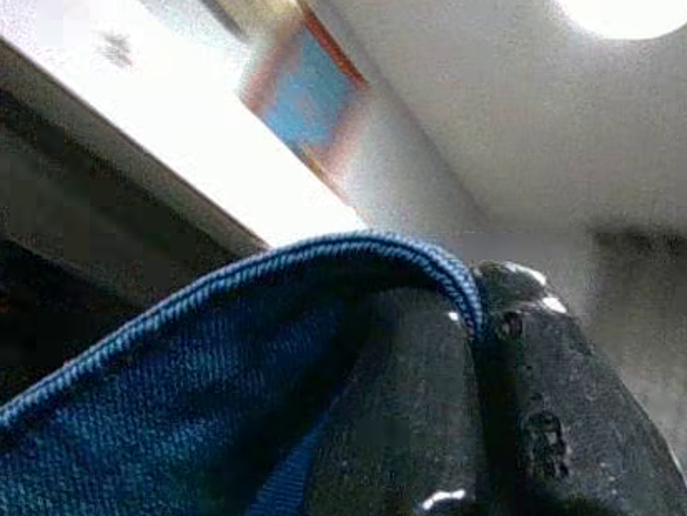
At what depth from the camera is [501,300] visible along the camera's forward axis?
0.258 ft

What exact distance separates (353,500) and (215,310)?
0.131ft

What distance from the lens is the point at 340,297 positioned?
92 millimetres

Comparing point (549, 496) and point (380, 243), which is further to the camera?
point (380, 243)

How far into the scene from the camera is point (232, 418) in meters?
0.098

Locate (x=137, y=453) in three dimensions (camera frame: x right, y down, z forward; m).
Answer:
(-0.028, 0.027, 0.099)

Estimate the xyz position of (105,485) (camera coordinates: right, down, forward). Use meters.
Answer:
(-0.033, 0.032, 0.100)

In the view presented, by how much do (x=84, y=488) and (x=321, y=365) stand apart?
37 mm

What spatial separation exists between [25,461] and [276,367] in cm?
3.6

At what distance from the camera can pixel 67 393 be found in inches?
3.78

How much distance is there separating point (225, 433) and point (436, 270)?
0.039 meters

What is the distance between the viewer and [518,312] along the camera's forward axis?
7.5cm

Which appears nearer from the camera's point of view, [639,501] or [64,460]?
[639,501]

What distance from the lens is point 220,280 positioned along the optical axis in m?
0.091

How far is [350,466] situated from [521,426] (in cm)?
1.7

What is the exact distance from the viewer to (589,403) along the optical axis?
6.2cm

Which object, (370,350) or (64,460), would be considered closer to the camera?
(370,350)

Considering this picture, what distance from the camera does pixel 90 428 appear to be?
98mm

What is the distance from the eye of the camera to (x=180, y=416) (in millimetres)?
97

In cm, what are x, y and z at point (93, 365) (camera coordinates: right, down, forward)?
(-3.3, 1.4, 9.6)

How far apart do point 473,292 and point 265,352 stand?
31mm
